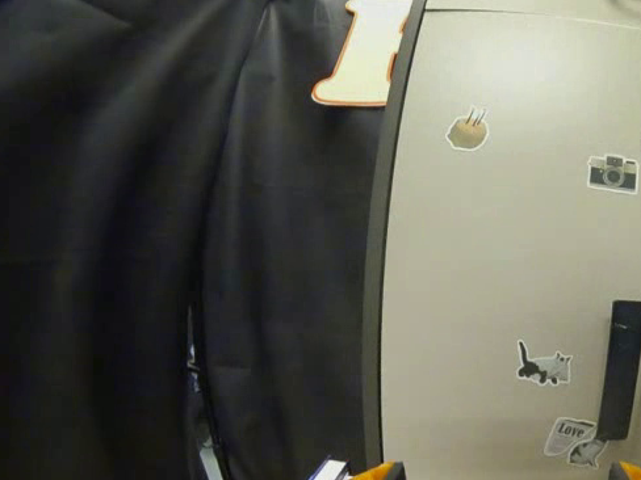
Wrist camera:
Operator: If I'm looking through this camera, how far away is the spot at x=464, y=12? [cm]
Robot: 36.7 centimeters
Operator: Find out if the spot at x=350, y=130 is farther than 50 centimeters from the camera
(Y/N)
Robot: Y
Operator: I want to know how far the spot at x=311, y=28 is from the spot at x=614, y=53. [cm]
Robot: 65.2 centimeters
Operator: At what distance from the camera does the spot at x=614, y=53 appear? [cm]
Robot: 30.6 centimeters
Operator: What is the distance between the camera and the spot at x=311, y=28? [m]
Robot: 0.800 meters
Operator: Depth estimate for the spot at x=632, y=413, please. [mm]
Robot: 271 millimeters
